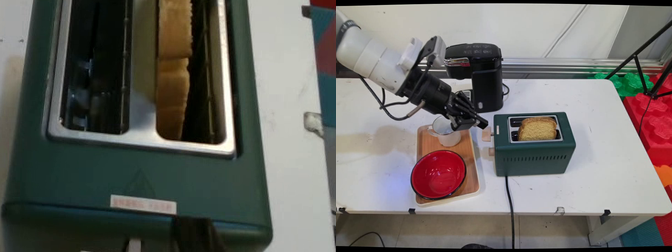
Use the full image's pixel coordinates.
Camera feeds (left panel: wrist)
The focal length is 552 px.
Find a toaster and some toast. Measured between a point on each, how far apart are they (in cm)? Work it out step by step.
Toaster: at (76, 209), depth ≈ 24.5 cm
Toast: at (173, 35), depth ≈ 25.0 cm
Offset in the image plane ≈ 8.9 cm
Depth offset = 25.0 - 24.5 = 0.5 cm
Straight-line distance = sqrt(offset in the image plane^2 + depth offset^2) = sqrt(8.9^2 + 0.5^2) = 8.9 cm
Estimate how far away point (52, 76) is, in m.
0.281
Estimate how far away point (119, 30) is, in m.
0.378
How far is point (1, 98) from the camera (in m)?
0.457
